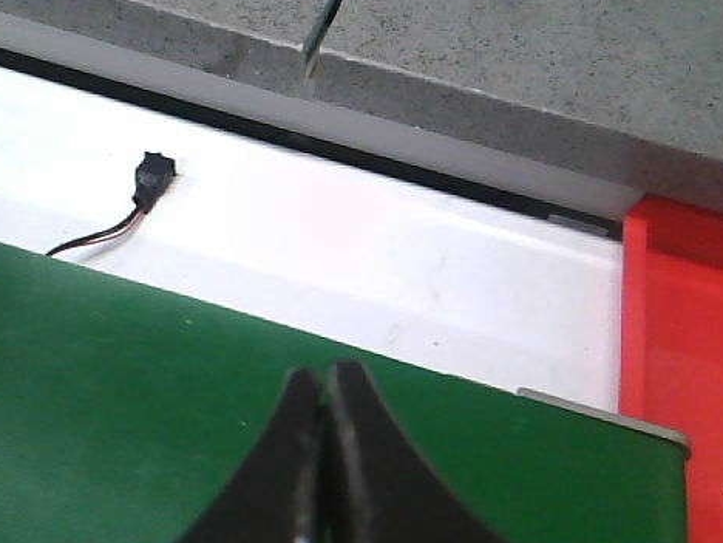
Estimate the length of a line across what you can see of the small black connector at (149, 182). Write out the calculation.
Physical span ≈ 3.8 cm
Endpoints: (136, 207), (164, 157)
Span in pixels = √((164 - 136)² + (207 - 157)²) = 57 px
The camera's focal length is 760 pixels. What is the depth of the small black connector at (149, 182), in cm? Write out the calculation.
Depth = focal length · physical span / span in pixels = 760 · 3.8 / 57 = 50.7 cm
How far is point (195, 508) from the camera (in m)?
0.301
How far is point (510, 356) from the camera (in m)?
0.437
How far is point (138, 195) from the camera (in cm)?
48.2
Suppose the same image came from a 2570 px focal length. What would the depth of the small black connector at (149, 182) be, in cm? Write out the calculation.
Depth = focal length · physical span / span in pixels = 2570 · 3.8 / 57 = 171.3 cm
